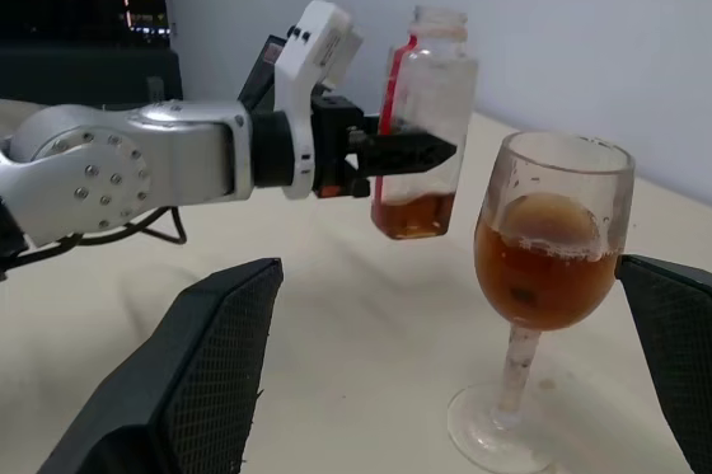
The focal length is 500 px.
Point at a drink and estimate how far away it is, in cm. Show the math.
Location: (543, 267)
Edge pixels: (481, 284), (601, 241)
Size in pixels = √((601 - 481)² + (284 - 241)²) = 127 px
True size ≈ 5.8 cm
Distance from the camera = focal length × true size / size in pixels = 500 × 5.8 / 127 = 22.8 cm
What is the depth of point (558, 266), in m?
0.217
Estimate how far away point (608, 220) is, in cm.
21.2
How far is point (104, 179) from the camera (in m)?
0.249
